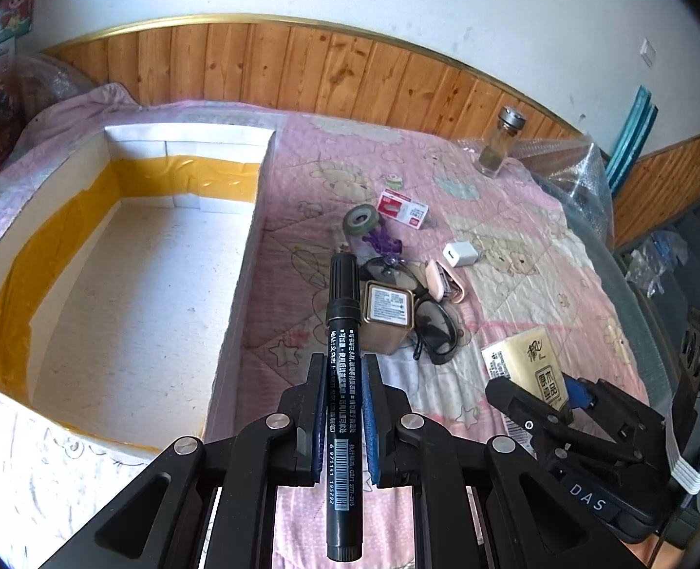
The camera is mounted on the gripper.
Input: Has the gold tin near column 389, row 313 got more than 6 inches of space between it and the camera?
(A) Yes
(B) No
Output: A
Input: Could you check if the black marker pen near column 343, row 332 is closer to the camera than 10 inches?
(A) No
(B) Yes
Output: B
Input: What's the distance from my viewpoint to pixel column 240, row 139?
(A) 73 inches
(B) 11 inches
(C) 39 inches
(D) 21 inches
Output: B
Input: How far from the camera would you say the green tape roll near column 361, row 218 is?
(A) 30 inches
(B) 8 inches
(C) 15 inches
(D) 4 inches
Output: C
